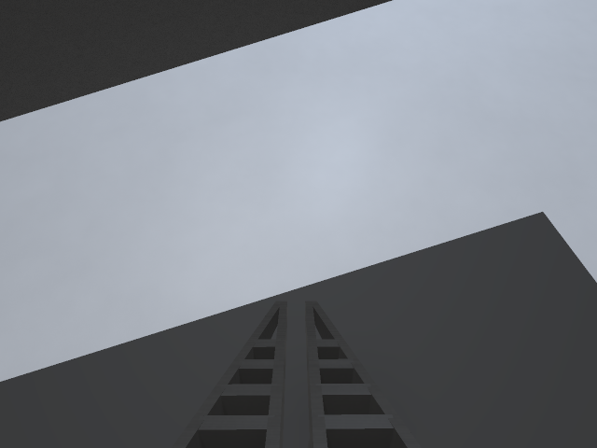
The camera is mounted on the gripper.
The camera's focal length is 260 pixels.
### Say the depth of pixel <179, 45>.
about 64.5 inches

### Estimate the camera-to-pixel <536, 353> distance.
about 7.1 inches

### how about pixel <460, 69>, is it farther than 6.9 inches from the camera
yes

